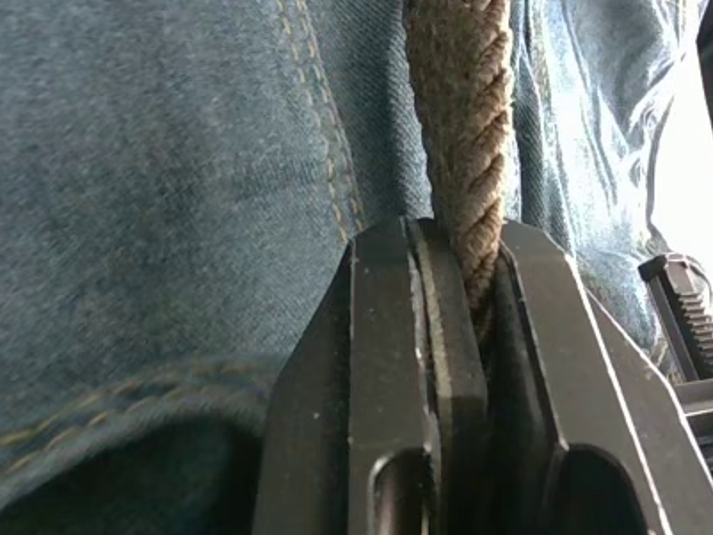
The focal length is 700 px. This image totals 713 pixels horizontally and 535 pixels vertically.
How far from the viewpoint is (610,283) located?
262 mm

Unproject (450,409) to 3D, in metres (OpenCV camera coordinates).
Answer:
(0.008, 0.012, 0.062)

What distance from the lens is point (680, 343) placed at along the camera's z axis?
0.21m

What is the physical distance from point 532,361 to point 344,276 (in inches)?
0.94

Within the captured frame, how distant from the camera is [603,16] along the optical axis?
0.30 metres

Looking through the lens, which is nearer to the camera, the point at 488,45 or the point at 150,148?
the point at 488,45

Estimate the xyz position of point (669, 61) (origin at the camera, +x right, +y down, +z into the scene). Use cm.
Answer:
(14.9, -9.8, 32.2)

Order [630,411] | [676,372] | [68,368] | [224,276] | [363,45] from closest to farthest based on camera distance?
1. [630,411]
2. [68,368]
3. [224,276]
4. [363,45]
5. [676,372]

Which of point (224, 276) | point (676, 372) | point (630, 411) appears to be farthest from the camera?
point (676, 372)

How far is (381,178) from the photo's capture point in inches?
5.96

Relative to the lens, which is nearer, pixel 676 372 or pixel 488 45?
pixel 488 45

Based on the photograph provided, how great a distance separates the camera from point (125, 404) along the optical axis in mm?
92

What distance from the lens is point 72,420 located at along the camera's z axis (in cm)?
8.7

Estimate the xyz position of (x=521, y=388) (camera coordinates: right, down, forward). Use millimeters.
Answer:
(15, 11, 62)

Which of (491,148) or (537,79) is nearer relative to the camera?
(491,148)

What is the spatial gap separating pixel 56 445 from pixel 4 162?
0.116ft

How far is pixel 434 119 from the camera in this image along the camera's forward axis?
84mm

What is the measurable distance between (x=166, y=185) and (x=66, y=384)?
0.03 metres

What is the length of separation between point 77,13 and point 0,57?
15mm

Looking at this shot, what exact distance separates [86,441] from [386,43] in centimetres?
10.7

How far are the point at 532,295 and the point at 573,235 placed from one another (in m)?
0.19

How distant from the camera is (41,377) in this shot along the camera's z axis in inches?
3.37

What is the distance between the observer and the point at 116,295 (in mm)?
97
